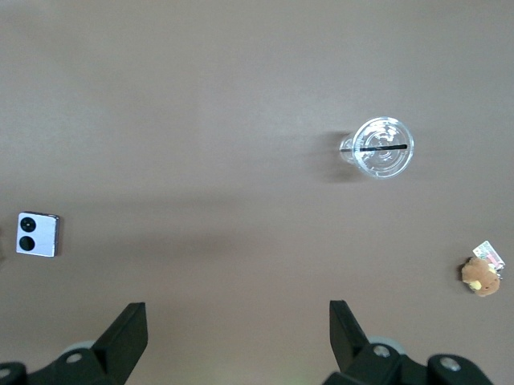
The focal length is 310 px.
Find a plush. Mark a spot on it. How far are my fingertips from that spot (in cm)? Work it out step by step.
Where the fingertips would meet: at (238, 306), depth ≈ 16.4 cm
Plush: at (479, 274), depth ≈ 63.3 cm
Forward = object depth - fingertip depth = 63.3 - 16.4 = 46.9 cm
Right of the fingertips ≈ 46.4 cm
Down from the fingertips ≈ 10.7 cm
Straight-line distance = √(forward² + right² + down²) = √(46.9² + 46.4² + 10.7²) = 66.8 cm
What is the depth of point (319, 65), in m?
0.60
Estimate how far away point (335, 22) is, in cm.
59.2
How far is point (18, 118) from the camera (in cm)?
61.4
